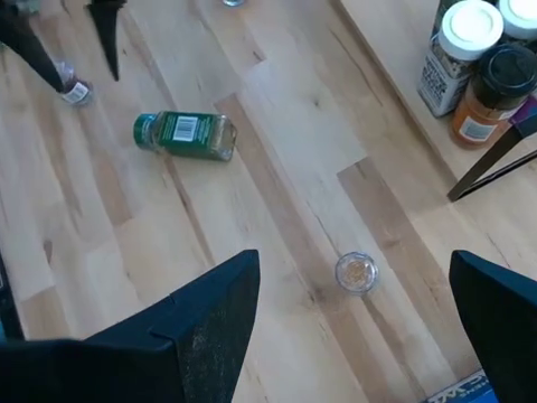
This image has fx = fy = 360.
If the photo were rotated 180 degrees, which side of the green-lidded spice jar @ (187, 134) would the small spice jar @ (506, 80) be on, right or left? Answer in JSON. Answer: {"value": "left"}
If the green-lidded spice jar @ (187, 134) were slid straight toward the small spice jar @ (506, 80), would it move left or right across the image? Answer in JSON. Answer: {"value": "right"}
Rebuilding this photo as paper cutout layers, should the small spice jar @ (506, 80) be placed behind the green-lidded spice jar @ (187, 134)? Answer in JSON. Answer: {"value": "no"}
